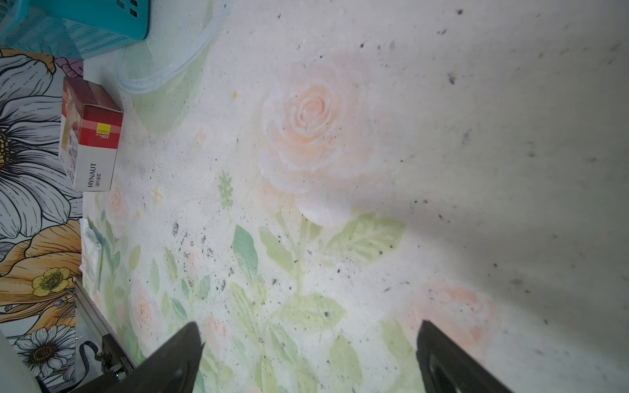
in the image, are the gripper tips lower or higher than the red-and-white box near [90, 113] lower
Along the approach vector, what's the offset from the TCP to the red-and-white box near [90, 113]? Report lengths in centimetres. approximately 27.2 cm
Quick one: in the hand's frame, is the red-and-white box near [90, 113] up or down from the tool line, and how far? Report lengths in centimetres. 6.0 cm up
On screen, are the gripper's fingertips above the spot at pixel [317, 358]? yes
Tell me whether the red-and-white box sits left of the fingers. yes
